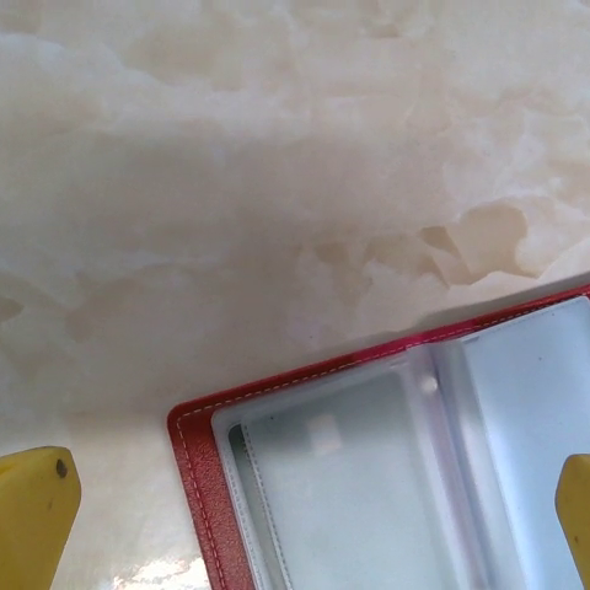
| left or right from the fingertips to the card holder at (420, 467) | right |
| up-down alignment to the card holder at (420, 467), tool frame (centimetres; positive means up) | -4.5 |
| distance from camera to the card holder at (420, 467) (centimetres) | 15.6 |
